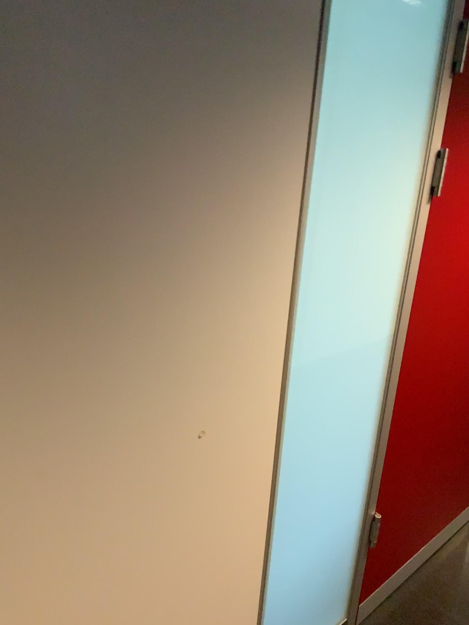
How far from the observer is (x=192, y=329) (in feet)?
3.08

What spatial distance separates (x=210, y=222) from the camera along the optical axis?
2.95 feet

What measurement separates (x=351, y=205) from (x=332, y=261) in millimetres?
135

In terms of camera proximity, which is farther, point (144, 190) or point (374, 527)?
point (374, 527)

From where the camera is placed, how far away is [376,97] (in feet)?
3.72

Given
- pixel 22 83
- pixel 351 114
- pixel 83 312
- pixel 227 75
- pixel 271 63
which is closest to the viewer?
pixel 22 83

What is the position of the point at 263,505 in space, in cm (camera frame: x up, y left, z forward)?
(-48, -7, 126)

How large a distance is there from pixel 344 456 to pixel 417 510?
0.74 metres

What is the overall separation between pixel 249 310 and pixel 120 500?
42 cm

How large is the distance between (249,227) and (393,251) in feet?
1.80

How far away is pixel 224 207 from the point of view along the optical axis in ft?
3.00

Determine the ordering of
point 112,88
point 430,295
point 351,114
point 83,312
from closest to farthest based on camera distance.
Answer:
point 112,88, point 83,312, point 351,114, point 430,295

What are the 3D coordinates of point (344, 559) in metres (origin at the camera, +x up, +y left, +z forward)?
(-0.81, -0.36, 1.66)

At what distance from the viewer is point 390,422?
1.61 m

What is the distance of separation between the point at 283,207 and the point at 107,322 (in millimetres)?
417

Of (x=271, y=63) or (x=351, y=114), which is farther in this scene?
(x=351, y=114)

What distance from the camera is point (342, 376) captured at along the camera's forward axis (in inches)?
53.1

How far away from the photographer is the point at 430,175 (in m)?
1.37

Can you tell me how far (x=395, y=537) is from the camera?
6.28 feet

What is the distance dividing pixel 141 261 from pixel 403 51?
80 centimetres

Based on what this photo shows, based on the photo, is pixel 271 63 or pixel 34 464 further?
pixel 271 63

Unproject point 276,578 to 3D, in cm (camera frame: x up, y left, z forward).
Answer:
(-73, -11, 138)

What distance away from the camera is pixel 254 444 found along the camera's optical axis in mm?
1159
